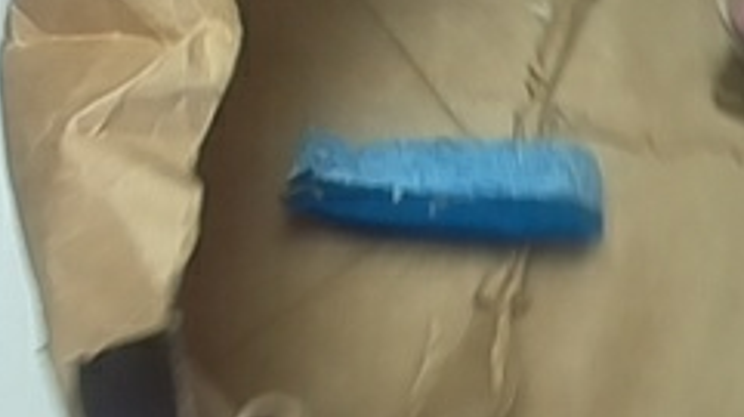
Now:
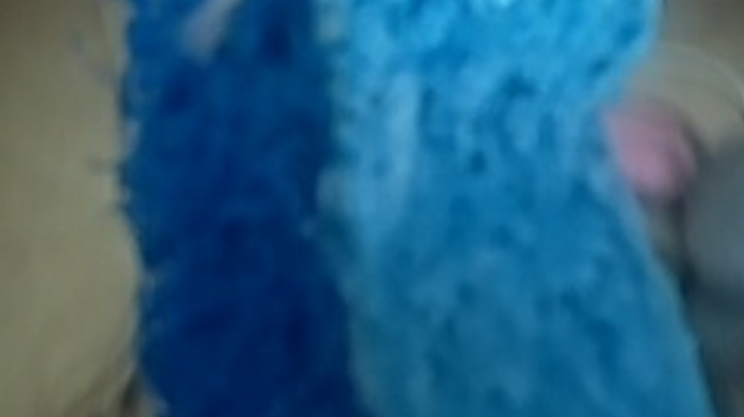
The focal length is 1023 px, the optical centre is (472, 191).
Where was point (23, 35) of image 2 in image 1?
[370, 78]
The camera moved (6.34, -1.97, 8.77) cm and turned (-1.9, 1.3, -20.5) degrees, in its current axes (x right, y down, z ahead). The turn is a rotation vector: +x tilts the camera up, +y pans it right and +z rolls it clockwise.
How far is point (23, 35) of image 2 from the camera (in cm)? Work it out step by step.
Same point in image 1: (370, 78)
Lens distortion: too large to triangulate
Depth by eye ≈ 18.5 cm
